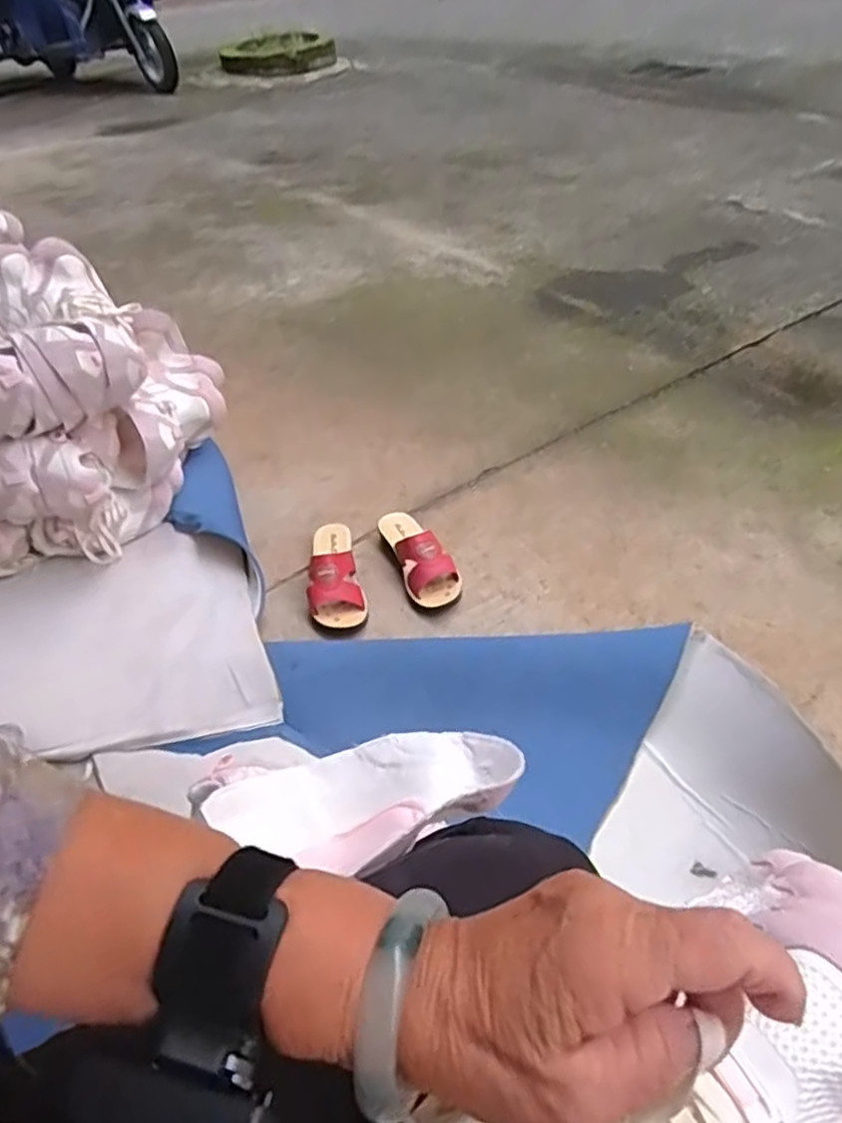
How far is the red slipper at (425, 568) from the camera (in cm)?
113.9
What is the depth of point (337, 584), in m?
1.08
